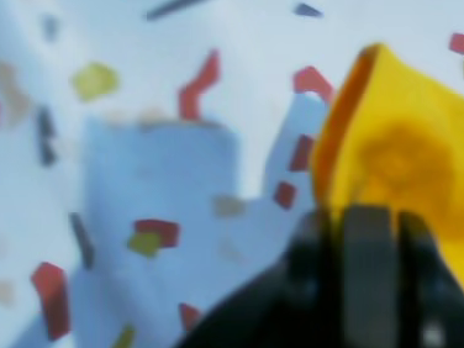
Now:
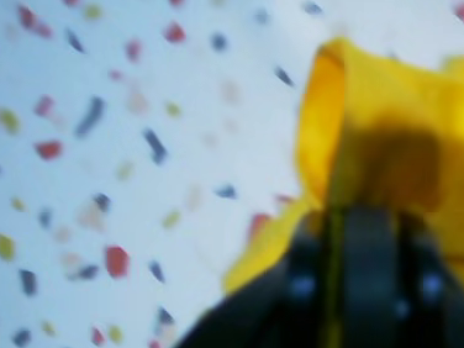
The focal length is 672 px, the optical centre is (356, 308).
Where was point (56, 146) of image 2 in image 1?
out of view
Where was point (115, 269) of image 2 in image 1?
out of view
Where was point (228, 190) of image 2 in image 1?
out of view
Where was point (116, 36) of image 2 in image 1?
out of view
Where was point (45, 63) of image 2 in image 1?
out of view
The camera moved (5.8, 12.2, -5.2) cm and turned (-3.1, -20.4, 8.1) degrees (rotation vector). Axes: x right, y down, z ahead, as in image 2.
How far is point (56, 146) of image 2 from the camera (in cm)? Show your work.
In image 1: out of view, so can't triangulate
Depth by eye ~ 28.1 cm
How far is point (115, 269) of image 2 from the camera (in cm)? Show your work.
In image 1: out of view, so can't triangulate
Depth by eye ~ 27.4 cm
